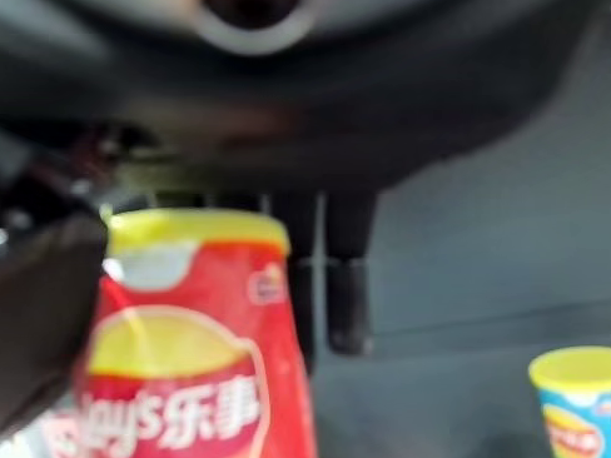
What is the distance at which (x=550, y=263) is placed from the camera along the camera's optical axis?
40.5cm

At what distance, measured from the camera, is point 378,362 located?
51.0cm

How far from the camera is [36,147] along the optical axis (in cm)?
6.2

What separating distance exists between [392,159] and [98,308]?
0.069m

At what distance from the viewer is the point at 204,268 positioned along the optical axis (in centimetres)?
8.3

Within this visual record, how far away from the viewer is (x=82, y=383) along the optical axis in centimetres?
7.8

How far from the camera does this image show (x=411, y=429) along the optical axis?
0.499 meters

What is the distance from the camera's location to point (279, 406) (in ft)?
0.282

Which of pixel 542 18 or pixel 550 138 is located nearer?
pixel 542 18

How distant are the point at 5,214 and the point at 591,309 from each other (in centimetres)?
48.0

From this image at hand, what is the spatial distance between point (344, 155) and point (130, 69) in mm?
36

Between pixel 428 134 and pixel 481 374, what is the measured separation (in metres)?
0.470

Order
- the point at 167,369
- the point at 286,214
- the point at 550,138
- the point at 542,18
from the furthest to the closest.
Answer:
the point at 550,138
the point at 286,214
the point at 167,369
the point at 542,18

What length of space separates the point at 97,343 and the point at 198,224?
0.034 m

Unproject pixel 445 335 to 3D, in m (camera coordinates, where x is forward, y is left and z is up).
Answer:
(0.465, -0.172, -0.133)

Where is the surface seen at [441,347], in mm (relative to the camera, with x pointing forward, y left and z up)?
(468, -169, -148)

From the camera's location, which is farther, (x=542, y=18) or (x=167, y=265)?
(x=167, y=265)

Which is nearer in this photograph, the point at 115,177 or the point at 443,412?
the point at 115,177

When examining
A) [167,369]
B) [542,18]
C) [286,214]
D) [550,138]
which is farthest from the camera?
[550,138]

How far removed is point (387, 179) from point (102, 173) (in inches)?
2.21

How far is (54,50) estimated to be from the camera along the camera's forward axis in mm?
47

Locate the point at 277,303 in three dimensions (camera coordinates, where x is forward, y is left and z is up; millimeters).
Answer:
(94, 7, -19)

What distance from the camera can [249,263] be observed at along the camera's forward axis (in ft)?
0.291
